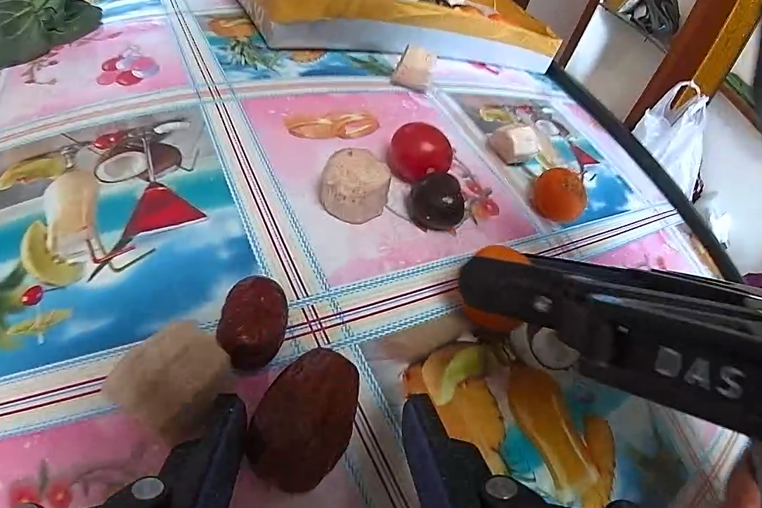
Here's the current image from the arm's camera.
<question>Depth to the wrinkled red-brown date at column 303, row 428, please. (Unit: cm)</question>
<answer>10.8</answer>
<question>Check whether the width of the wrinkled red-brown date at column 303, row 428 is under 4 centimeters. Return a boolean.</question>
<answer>true</answer>
